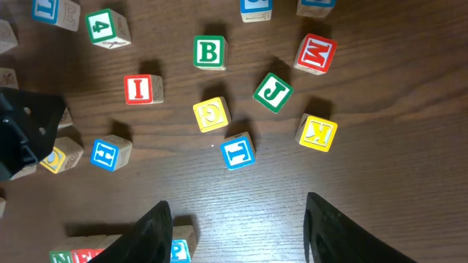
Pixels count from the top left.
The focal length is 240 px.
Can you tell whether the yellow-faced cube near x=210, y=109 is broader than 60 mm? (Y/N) N
